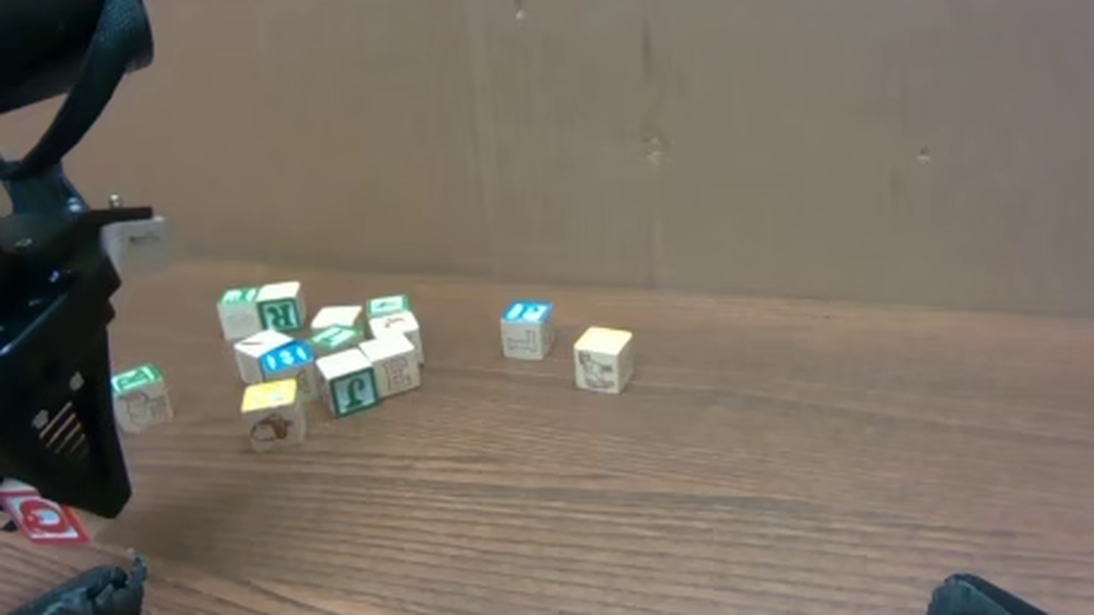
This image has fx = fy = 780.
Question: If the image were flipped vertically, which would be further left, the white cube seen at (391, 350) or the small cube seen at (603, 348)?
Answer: The white cube

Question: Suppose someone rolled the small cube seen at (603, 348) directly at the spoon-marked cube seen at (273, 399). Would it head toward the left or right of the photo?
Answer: Left

